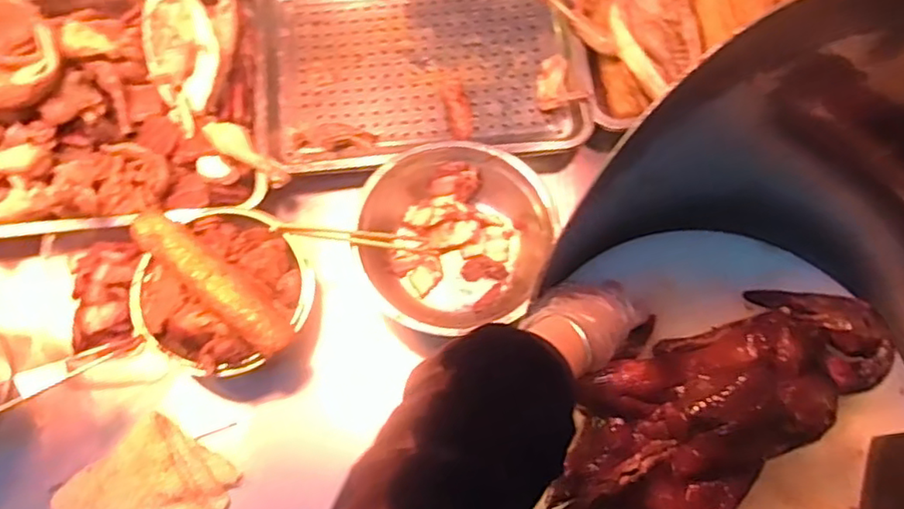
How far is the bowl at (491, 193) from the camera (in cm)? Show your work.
Edges: (356, 226), (557, 226)
Physical size ≈ 22.8 cm
Apparent size = 557 − 356 = 201 px
Focal length ≈ 620 px
Depth = focal length × physical size / apparent size = 620 × 22.8 / 201 = 70.3 cm
